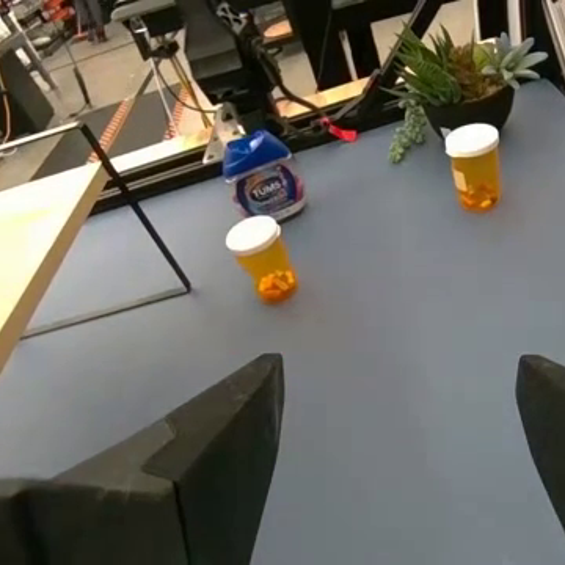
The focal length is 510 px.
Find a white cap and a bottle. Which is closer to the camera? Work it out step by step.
White cap: pixel (471, 140), depth ≈ 43.8 cm
Bottle: pixel (259, 171), depth ≈ 50.5 cm
Depths: 43.8 < 50.5
Answer: white cap
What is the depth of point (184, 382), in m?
0.406
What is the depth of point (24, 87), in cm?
342.1
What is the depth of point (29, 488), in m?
0.034
